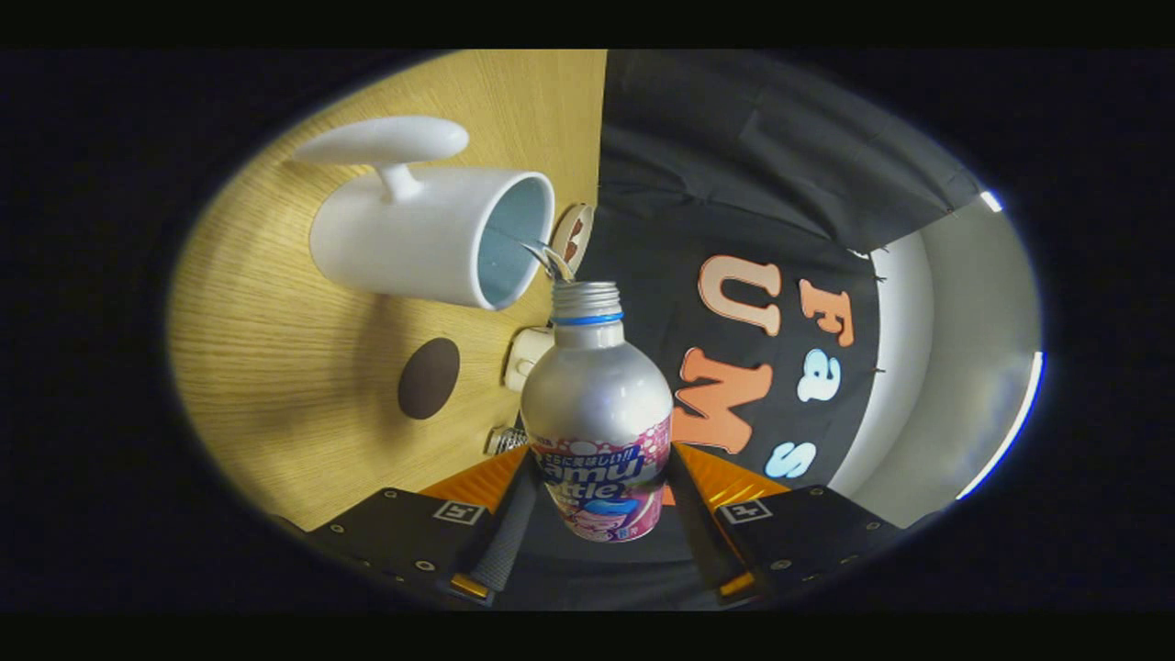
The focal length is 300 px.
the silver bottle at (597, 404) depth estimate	10.3 cm
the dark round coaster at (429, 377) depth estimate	26.0 cm
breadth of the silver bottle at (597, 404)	6.0 cm
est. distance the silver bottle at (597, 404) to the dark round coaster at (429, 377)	22.7 cm
